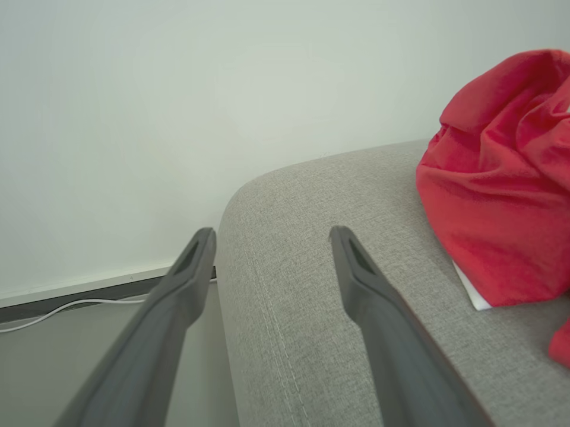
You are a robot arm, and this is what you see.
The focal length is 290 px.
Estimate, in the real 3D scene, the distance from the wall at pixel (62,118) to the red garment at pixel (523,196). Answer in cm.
51.6

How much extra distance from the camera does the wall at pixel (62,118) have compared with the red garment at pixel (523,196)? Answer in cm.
22.3

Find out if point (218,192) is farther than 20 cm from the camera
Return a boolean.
True

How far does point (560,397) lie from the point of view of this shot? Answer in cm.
13.9

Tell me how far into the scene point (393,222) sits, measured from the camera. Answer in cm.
24.9

